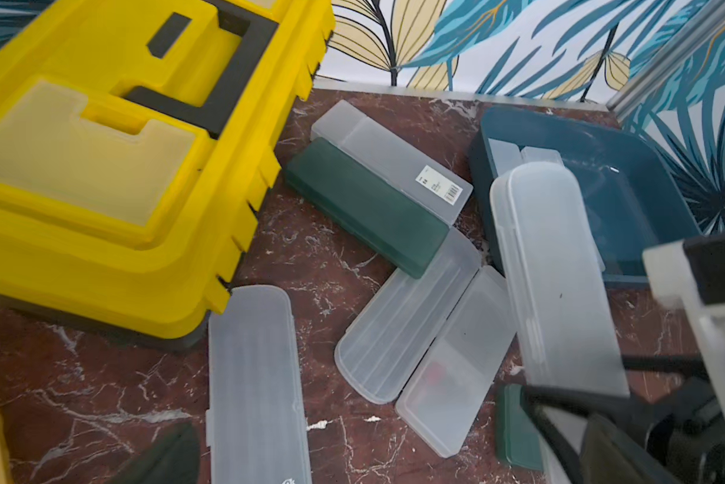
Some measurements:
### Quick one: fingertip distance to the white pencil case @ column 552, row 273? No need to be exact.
0.20 m

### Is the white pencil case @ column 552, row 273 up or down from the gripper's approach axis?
down

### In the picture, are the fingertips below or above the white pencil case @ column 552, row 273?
below

